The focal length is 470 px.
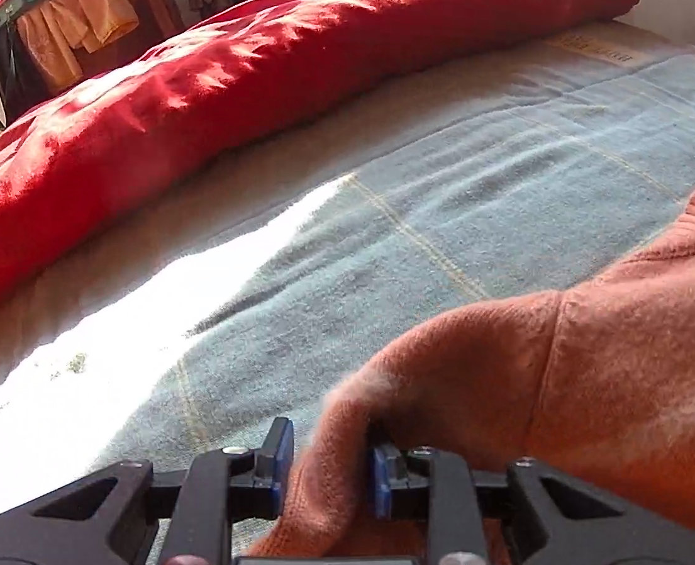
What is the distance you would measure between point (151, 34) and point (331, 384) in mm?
1521

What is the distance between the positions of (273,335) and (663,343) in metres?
0.192

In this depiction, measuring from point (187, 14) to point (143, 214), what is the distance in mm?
1486

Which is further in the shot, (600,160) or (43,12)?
(43,12)

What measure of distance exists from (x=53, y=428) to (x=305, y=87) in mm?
376

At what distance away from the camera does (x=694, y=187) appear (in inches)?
9.98

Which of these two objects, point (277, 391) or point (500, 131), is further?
point (500, 131)

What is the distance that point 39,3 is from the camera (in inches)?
40.71

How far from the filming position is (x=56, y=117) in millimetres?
465

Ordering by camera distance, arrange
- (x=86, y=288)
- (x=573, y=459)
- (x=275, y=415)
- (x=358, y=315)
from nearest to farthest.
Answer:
(x=573, y=459) → (x=275, y=415) → (x=358, y=315) → (x=86, y=288)

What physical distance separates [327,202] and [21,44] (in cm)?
144.9

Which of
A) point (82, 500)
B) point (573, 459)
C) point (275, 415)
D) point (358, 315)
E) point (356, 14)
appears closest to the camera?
point (82, 500)

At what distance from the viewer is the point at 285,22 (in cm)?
44.6

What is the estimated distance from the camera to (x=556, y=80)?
418 mm

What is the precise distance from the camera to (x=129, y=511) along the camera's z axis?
7.1 centimetres

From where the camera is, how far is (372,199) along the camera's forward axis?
0.322 metres

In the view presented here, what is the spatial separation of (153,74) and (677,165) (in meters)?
0.511

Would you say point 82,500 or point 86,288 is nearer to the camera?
point 82,500

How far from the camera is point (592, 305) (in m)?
0.130

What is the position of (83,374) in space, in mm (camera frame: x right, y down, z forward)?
(-177, 59, 275)

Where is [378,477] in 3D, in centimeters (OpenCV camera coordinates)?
(0.8, 4.6, 10.5)

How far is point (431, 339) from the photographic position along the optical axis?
0.135 metres

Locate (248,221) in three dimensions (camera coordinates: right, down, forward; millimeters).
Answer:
(-75, -47, 347)
